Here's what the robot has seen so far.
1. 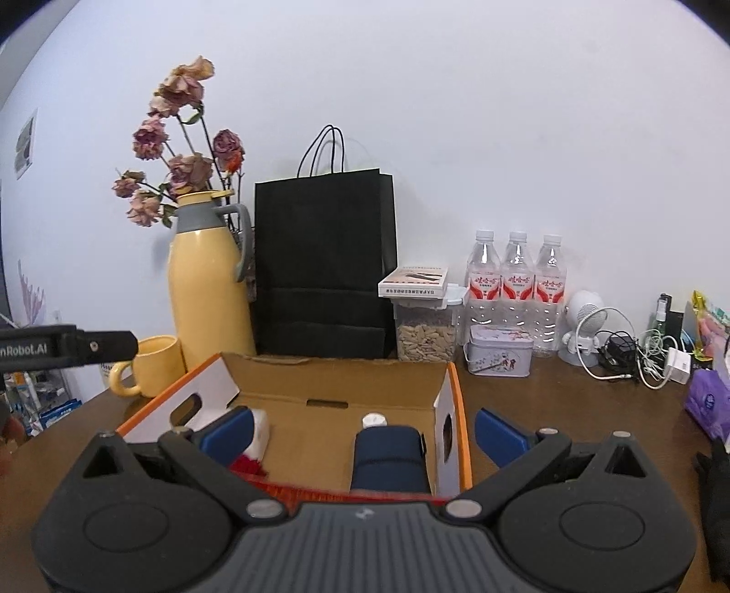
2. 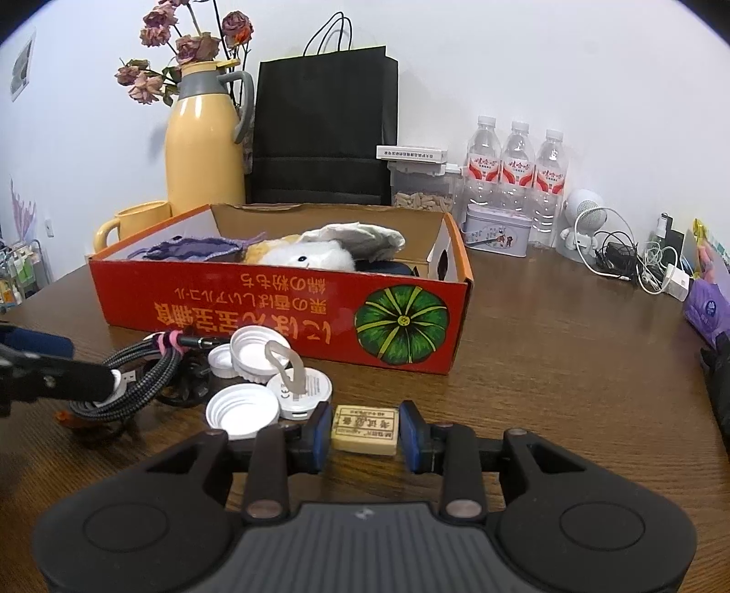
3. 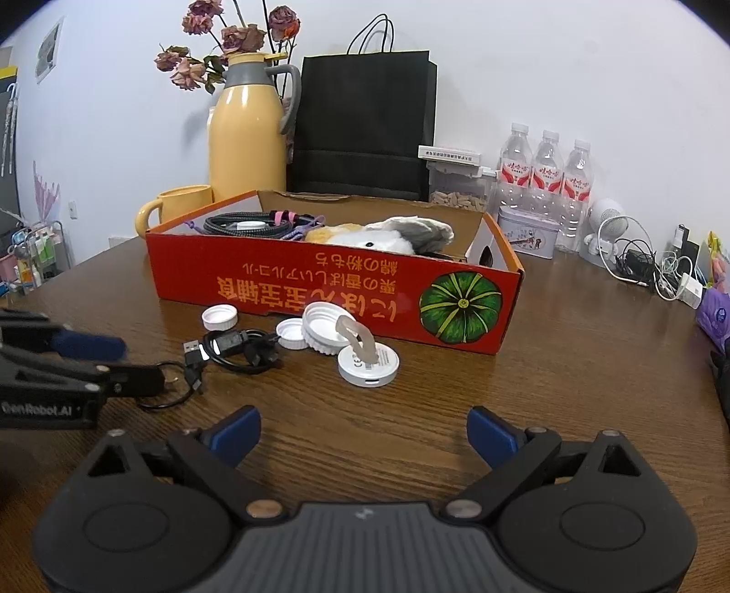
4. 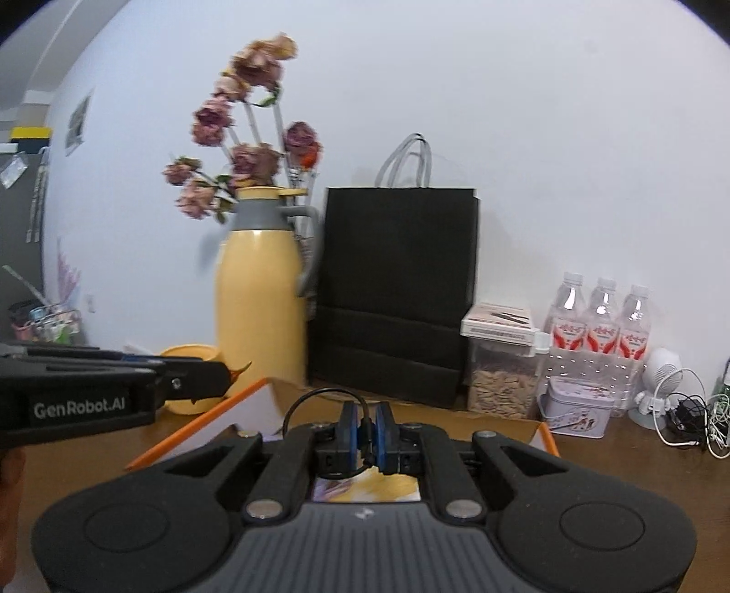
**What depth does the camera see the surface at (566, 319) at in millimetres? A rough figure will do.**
472 millimeters

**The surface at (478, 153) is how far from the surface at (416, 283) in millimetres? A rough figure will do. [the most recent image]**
266 millimeters

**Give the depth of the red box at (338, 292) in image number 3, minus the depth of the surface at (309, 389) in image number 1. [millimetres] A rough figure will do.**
-206 millimeters

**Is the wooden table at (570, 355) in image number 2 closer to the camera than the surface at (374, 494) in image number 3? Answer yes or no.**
no

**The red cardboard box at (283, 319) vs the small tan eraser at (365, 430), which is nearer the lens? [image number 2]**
the small tan eraser

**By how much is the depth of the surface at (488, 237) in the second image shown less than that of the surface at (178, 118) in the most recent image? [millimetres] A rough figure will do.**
281 millimeters

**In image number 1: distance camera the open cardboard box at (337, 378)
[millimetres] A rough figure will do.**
443 millimeters

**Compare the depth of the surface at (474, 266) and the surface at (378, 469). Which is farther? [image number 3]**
the surface at (474, 266)

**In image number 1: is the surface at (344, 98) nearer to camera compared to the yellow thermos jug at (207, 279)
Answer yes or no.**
no

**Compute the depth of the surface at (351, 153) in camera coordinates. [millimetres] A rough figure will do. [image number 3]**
555 millimeters

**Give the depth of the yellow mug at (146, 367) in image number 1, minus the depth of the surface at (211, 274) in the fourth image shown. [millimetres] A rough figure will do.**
-364 millimeters

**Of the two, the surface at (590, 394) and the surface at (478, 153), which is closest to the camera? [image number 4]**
the surface at (590, 394)

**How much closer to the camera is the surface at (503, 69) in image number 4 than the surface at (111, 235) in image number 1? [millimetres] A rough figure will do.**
417 millimeters

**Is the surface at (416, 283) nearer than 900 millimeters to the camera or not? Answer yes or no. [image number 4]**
yes

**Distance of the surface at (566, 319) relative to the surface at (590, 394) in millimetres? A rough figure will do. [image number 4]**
129 millimeters

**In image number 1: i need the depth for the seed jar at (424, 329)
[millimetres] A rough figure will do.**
537 millimeters

